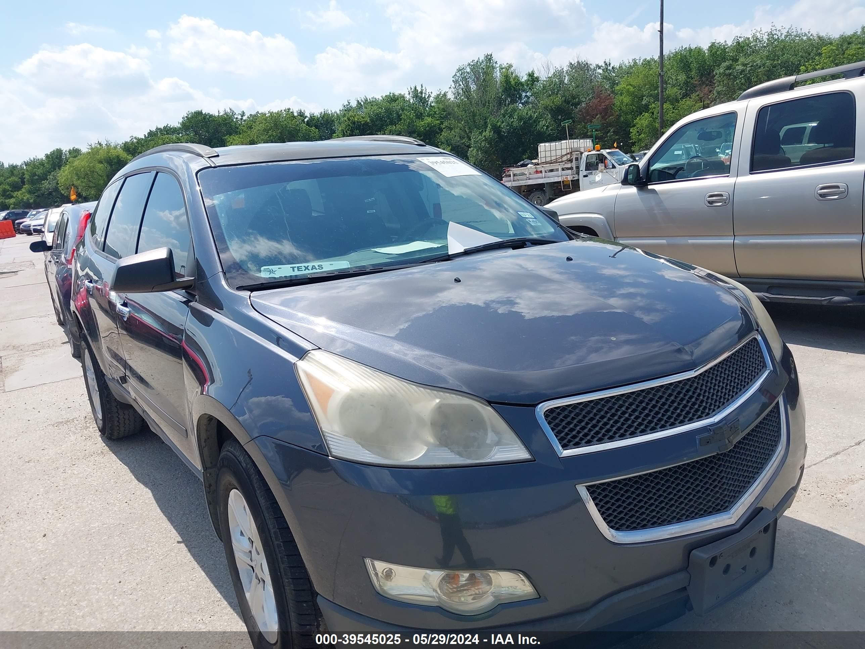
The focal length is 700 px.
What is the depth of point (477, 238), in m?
3.111
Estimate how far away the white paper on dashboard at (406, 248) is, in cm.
296.3
